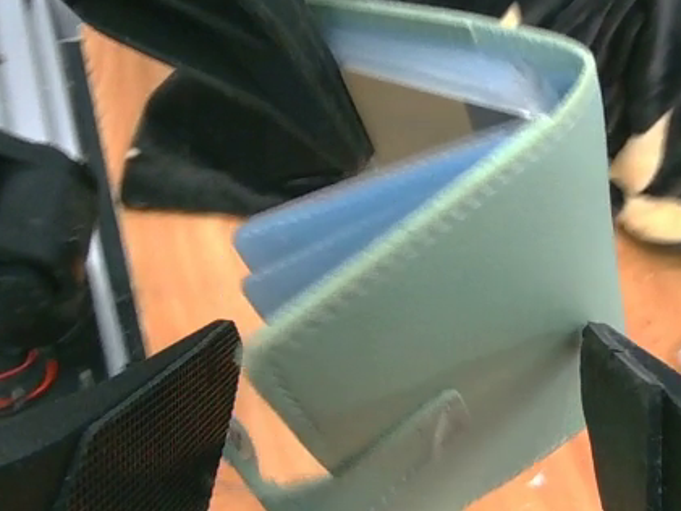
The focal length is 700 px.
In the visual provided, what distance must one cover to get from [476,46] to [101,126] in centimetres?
49.9

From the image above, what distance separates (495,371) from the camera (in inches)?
5.08

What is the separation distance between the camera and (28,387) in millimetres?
462

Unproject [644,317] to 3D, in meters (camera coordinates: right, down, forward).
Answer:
(0.248, 0.051, 0.539)

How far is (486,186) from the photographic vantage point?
0.330ft

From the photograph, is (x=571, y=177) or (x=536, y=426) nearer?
(x=571, y=177)

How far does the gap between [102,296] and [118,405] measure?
422 millimetres

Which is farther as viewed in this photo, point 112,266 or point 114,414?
point 112,266

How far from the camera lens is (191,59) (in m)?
0.172

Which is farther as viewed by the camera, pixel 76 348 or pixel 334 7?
pixel 76 348

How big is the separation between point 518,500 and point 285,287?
39.2 centimetres

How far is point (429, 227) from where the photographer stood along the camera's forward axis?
3.96 inches

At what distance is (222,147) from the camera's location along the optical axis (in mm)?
537

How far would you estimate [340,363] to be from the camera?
0.109 m

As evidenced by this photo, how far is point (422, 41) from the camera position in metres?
0.138

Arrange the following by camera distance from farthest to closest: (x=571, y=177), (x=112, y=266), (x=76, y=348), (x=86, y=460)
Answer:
(x=112, y=266), (x=76, y=348), (x=571, y=177), (x=86, y=460)

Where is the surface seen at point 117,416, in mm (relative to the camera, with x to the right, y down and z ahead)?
(-30, 22, 99)

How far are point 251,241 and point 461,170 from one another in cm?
3.8

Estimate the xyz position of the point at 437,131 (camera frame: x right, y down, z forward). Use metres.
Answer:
(0.021, -0.026, 0.144)

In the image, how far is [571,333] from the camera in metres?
0.136

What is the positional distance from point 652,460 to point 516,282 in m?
0.036

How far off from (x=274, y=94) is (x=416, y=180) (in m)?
0.063

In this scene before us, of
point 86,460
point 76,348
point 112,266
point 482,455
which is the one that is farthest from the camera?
point 112,266
